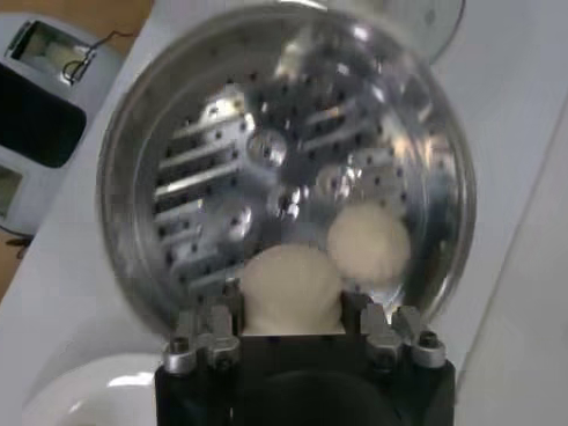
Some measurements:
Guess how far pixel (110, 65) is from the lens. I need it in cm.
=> That's 104.7 centimeters.
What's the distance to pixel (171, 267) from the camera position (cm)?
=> Looks like 35.2 centimeters.
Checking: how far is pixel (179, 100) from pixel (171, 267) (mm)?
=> It comes to 155 millimeters.
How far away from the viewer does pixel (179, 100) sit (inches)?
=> Around 13.9 inches.
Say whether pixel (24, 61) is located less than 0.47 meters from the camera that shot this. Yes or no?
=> No
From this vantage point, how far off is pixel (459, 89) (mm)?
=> 560 millimeters or so.
